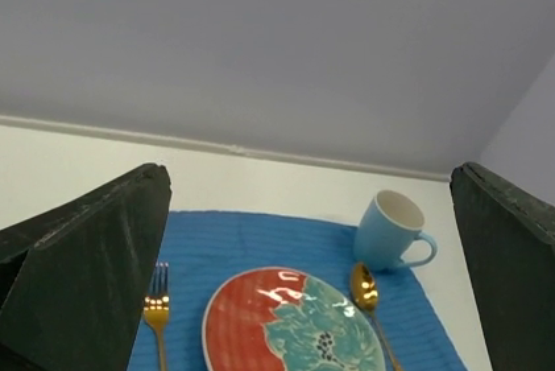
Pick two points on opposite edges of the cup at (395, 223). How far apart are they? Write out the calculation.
Physical size ≈ 11.1 cm
Edge pixels: (395, 192), (395, 268)
Size in the image = 268 − 192 = 76 px
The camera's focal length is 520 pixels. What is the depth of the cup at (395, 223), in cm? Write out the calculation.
Depth = focal length × physical size ÷ size in the image = 520 × 11.1 ÷ 76 = 75.9 cm
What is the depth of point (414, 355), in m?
0.653
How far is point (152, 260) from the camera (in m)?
0.138
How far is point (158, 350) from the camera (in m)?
0.508
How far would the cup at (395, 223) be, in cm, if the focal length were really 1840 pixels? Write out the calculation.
Depth = focal length × physical size ÷ size in the image = 1840 × 11.1 ÷ 76 = 268.7 cm
